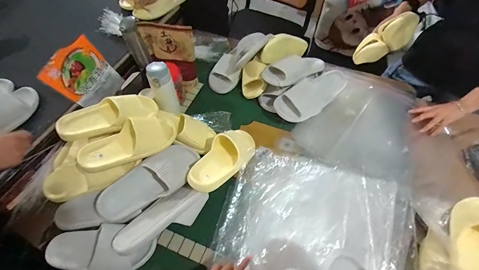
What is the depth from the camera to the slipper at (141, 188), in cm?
65.4
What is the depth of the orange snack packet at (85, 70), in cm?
78.6
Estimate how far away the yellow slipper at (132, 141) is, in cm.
66.7
